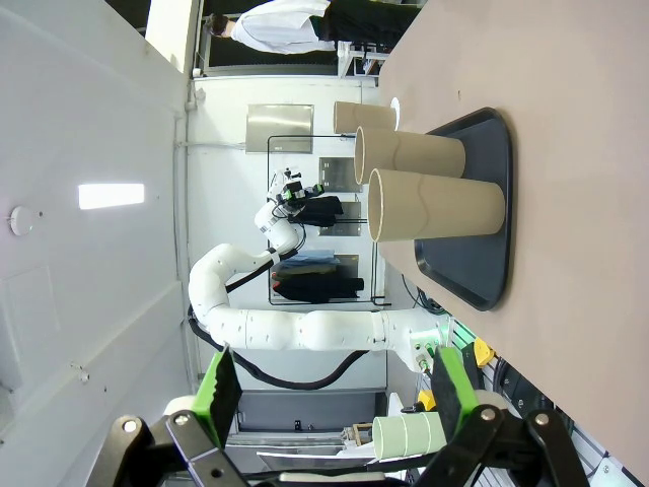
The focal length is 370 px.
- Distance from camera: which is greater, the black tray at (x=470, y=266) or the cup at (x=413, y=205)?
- the black tray
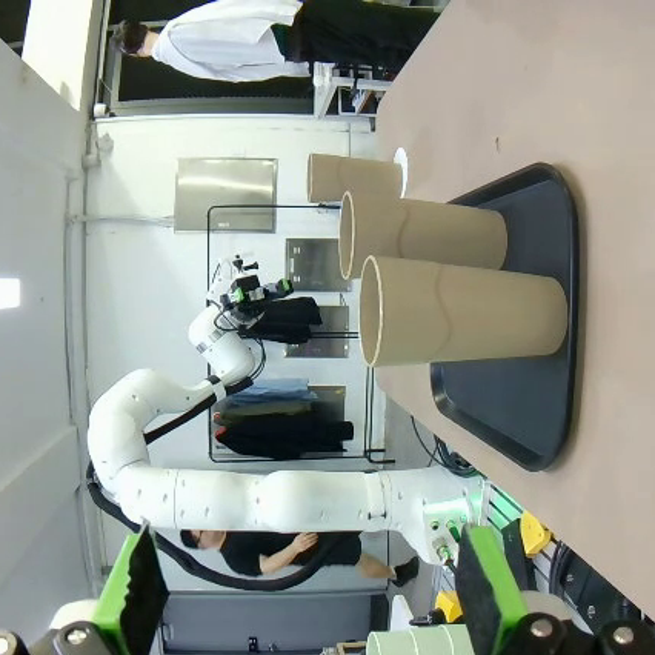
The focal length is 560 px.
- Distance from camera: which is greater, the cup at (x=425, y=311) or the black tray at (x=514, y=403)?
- the black tray
